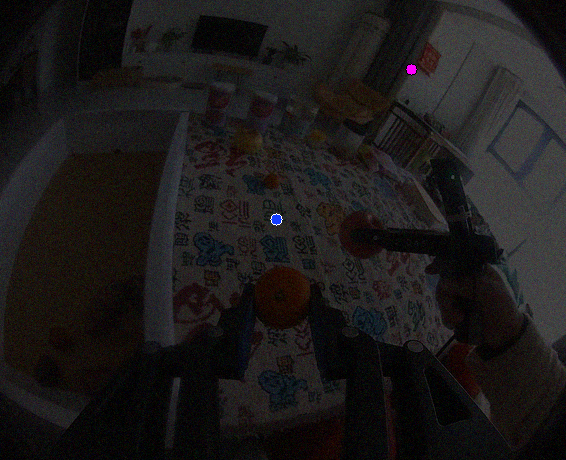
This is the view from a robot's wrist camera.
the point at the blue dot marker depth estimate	0.379 metres
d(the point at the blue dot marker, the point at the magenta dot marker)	2.668 metres
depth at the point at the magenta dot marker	1.601 metres
